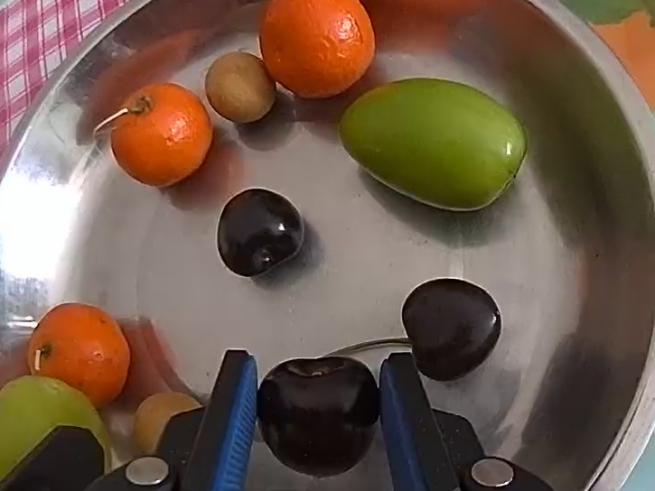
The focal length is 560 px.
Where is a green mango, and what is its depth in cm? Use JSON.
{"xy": [434, 141], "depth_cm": 14.7}
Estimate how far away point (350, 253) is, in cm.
17.6
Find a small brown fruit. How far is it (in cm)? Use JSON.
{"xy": [238, 83], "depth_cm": 18.5}
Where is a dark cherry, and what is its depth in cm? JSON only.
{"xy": [318, 410], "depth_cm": 11.9}
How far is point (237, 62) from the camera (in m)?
0.186
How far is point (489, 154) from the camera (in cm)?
14.1
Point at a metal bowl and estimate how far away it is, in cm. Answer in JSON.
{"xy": [579, 254], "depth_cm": 14.8}
